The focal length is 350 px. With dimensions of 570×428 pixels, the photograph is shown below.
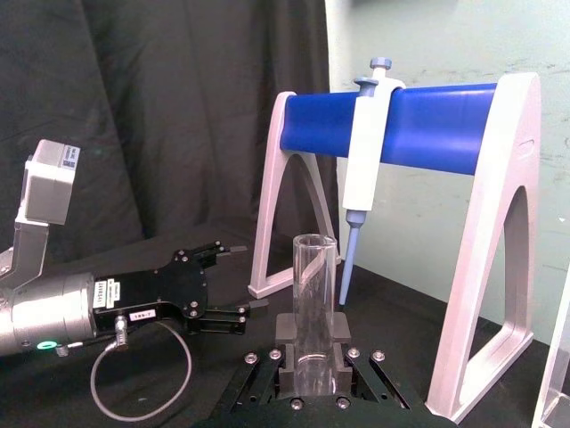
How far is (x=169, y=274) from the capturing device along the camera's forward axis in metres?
0.335

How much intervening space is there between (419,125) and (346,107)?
8.9cm

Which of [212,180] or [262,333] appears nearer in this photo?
[262,333]

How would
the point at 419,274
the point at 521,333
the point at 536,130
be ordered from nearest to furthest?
the point at 536,130, the point at 521,333, the point at 419,274

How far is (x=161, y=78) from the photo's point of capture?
677 millimetres

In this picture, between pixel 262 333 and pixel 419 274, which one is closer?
pixel 262 333

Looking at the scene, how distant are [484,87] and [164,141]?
0.600 m

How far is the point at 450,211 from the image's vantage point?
750mm

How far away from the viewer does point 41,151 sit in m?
0.216

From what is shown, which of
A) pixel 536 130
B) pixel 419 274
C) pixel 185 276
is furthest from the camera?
pixel 419 274

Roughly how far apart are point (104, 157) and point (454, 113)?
23.47 inches

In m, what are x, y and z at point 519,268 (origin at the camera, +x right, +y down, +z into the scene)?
(0.222, 0.051, 0.329)

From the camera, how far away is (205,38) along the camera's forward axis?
2.280ft

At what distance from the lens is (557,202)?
59.2cm

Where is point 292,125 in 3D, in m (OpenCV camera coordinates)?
(0.010, -0.113, 0.443)

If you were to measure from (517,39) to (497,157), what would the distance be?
0.462m

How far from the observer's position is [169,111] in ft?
2.302

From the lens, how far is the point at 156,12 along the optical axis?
0.641m

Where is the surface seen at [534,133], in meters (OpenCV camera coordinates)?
(0.186, -0.060, 0.258)

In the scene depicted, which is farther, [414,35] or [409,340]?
[414,35]

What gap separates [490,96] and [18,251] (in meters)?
0.352

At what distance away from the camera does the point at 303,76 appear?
0.806 m

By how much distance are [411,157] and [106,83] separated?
1.849ft
